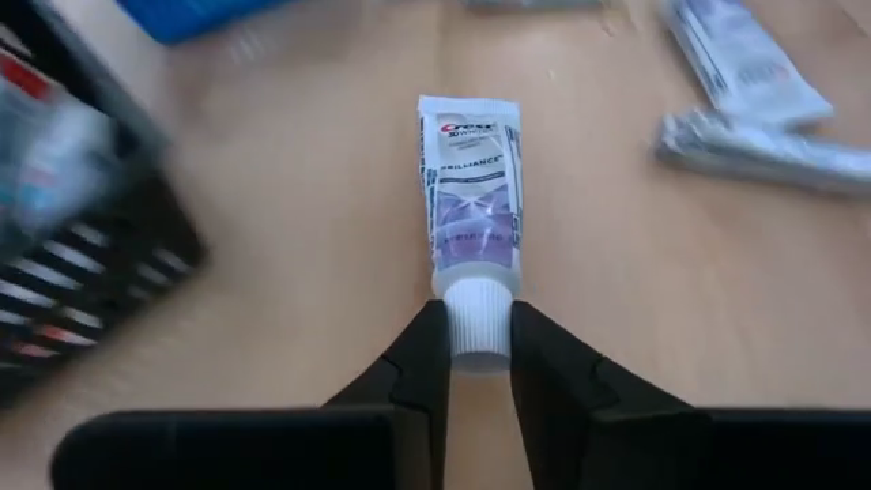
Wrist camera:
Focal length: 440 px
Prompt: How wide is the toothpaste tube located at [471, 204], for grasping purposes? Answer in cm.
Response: Around 2.4 centimetres, I'd say.

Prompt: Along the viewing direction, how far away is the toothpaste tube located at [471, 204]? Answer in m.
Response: Approximately 0.116 metres.

